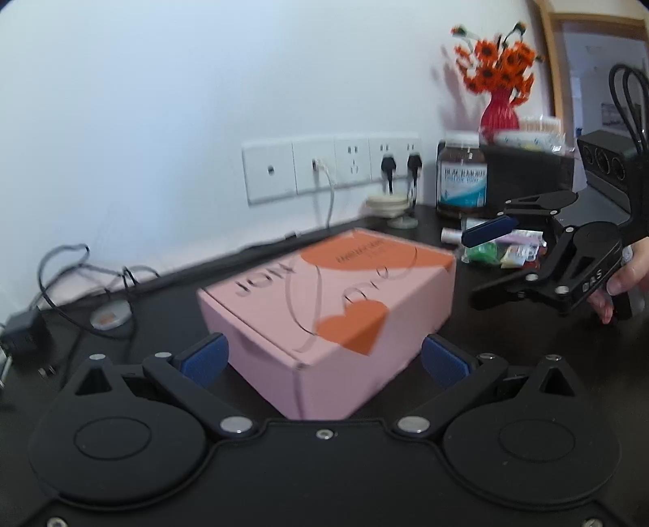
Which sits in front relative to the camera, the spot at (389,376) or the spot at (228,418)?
The spot at (228,418)
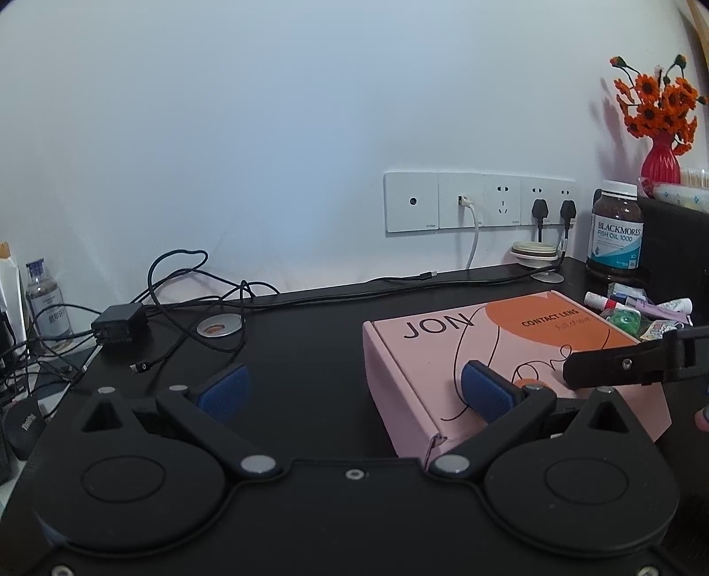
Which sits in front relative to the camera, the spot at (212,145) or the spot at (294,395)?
The spot at (294,395)
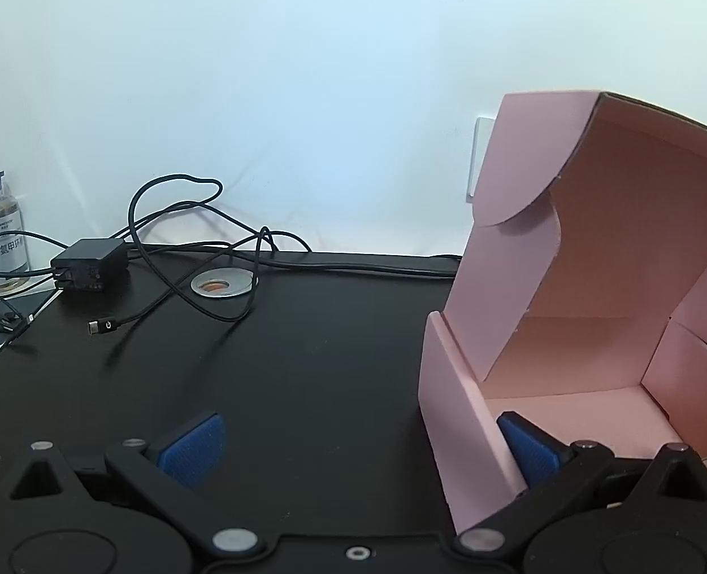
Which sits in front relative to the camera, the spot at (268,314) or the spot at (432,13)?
The spot at (268,314)
